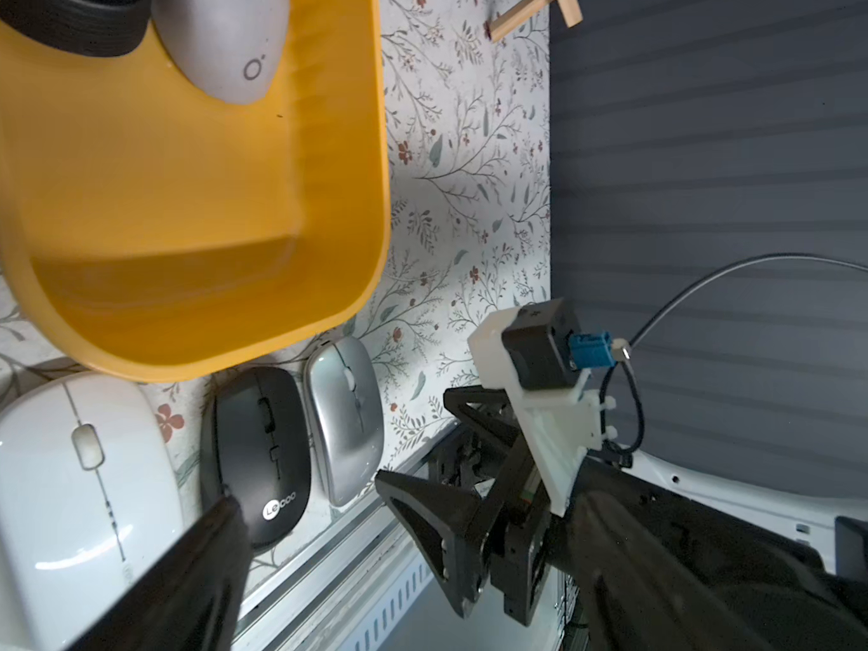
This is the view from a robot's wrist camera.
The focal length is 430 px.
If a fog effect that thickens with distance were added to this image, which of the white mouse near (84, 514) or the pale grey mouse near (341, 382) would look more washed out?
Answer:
the pale grey mouse
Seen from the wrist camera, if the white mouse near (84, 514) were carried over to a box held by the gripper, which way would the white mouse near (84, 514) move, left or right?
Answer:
right
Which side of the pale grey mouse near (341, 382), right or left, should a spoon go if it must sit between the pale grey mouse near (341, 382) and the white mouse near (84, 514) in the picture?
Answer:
left
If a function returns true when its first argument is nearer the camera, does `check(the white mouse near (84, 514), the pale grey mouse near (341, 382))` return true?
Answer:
yes
